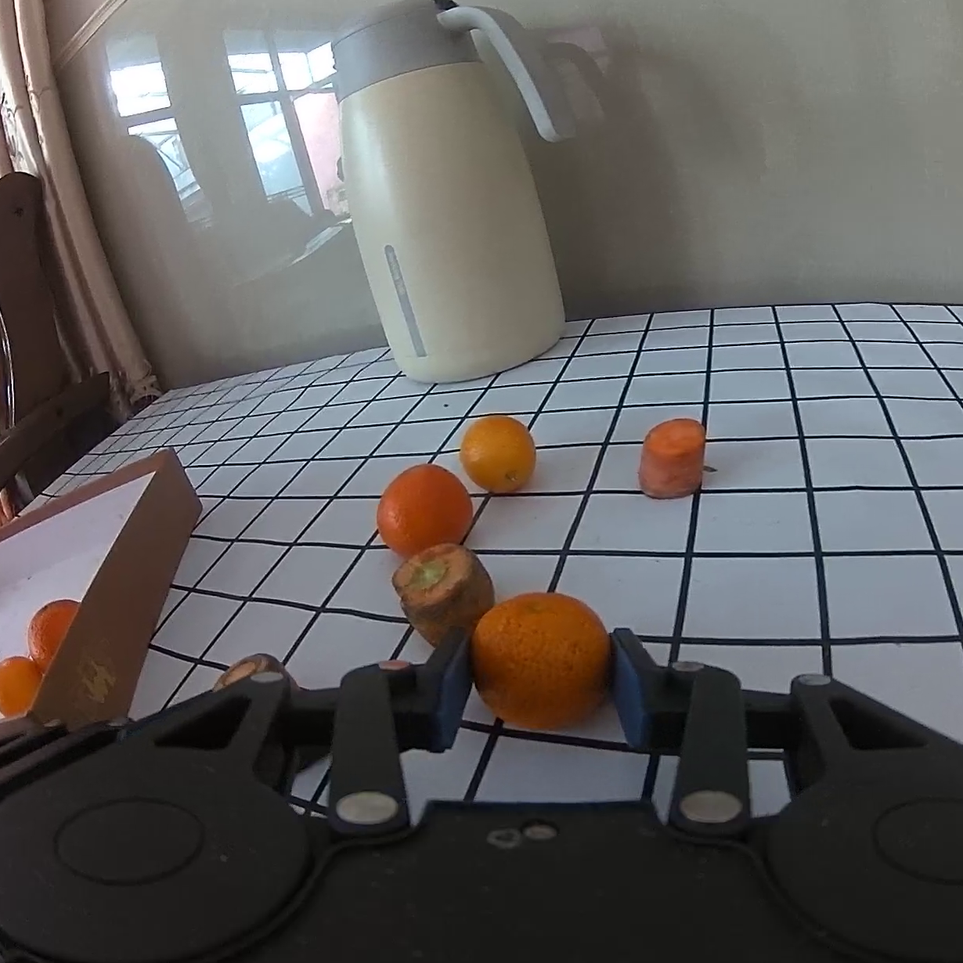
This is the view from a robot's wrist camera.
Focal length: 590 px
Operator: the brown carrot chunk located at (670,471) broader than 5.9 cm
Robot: no
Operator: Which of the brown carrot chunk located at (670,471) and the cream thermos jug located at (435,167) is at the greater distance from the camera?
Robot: the cream thermos jug
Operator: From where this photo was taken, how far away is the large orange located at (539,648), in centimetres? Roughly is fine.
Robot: 12 cm
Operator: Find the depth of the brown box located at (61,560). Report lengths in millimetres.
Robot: 309 mm
